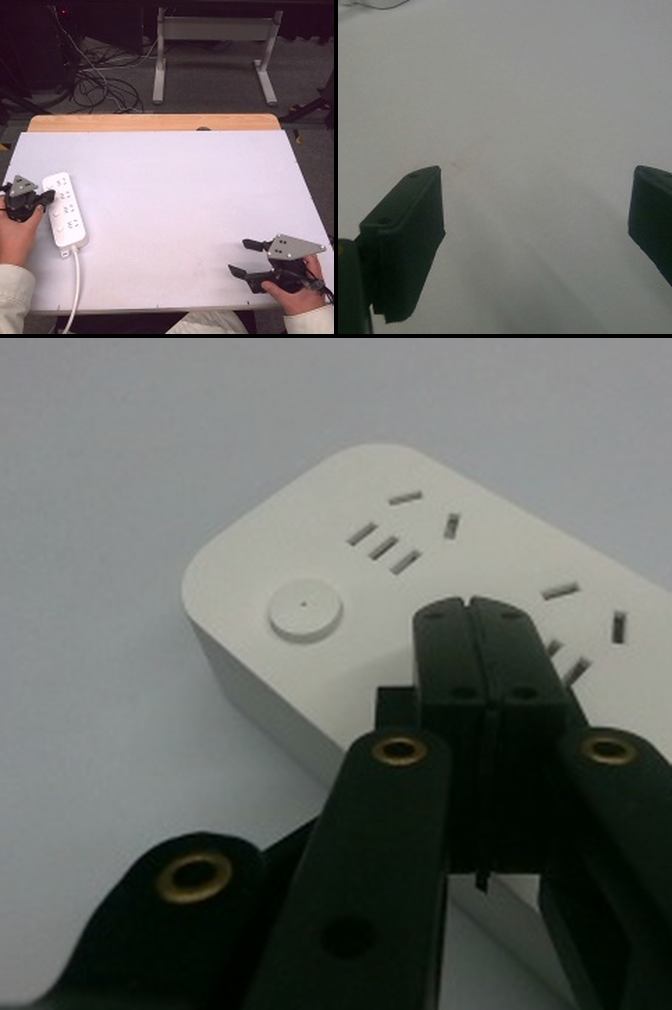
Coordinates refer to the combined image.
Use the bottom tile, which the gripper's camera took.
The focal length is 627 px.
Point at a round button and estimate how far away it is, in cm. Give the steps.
Pixel: (307, 604)
Edges: (270, 610), (341, 610)
Size in the image = 341 − 270 = 71 px
Actual size ≈ 1.4 cm
Distance = focal length × actual size ÷ size in the image = 627 × 1.4 ÷ 71 = 12.4 cm
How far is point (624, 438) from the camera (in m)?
0.196
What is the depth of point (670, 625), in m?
0.119
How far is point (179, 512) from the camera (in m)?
0.184
